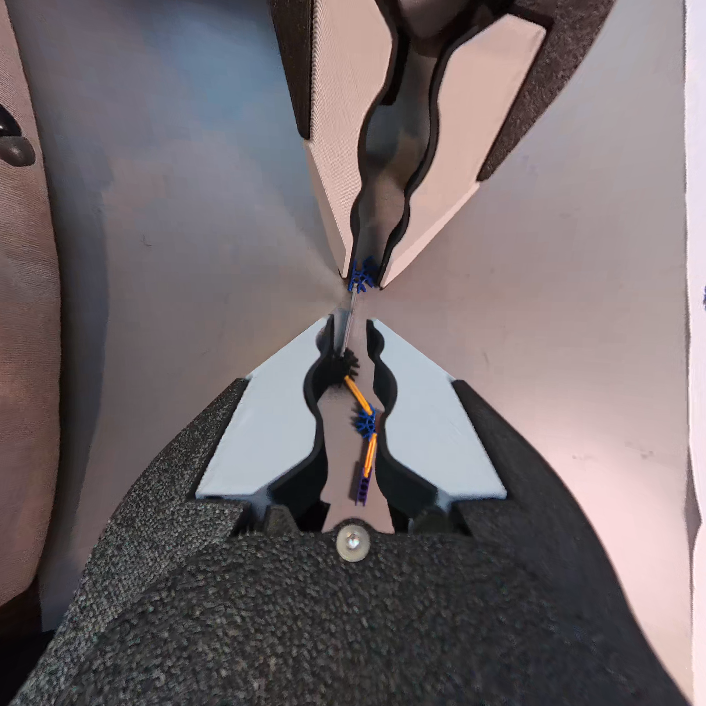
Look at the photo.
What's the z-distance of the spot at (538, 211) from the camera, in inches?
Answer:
6.5
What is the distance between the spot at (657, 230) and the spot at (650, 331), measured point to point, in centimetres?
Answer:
5.7
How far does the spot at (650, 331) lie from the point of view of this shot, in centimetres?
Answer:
17.0
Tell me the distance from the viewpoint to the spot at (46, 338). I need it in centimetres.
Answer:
13.7
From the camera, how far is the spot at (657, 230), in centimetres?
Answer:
16.6
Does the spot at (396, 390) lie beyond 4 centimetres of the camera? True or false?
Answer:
True
